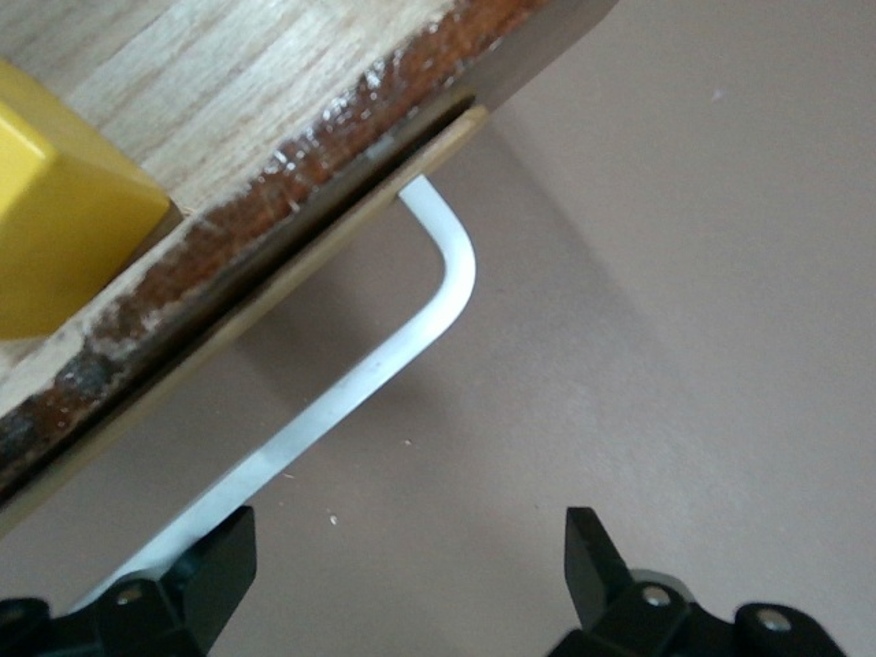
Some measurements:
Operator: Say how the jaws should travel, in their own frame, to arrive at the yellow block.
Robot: Left 99 mm / up 101 mm / forward 4 mm
